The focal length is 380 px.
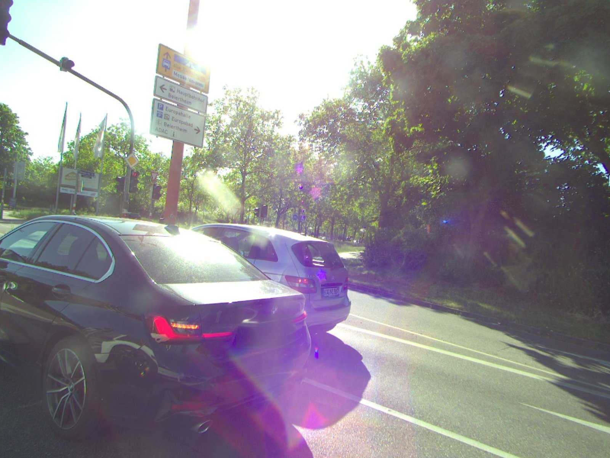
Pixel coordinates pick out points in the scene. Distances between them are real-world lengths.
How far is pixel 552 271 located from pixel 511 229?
3.81 meters

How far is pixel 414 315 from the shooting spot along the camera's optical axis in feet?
31.6

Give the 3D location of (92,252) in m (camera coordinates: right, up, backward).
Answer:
(-1.63, -0.17, -2.86)

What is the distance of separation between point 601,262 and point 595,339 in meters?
4.43

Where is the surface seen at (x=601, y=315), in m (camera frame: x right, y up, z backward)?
(8.25, -2.33, -10.45)

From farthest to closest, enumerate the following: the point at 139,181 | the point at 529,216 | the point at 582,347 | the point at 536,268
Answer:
the point at 529,216 → the point at 139,181 → the point at 536,268 → the point at 582,347

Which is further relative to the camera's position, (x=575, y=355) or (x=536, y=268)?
(x=536, y=268)

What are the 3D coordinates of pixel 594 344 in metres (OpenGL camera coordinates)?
(6.52, -2.49, -8.44)

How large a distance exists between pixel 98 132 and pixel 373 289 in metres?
32.6

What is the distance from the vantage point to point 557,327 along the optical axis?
9.40m

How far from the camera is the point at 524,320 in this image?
9916 millimetres

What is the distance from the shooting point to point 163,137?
12.8 metres

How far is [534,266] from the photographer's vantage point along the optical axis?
12.6 metres

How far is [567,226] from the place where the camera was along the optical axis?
1403 centimetres

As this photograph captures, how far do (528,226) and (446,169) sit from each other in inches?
279

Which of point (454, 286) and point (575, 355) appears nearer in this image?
point (575, 355)

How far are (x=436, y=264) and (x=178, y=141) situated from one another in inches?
433

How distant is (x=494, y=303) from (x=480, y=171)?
3.99 metres

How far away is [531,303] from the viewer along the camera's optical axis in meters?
11.8

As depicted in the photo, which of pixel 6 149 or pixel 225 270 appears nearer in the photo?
pixel 225 270

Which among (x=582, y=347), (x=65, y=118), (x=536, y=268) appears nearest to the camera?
(x=582, y=347)

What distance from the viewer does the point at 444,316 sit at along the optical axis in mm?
10058

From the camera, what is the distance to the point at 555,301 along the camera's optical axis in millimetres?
11378
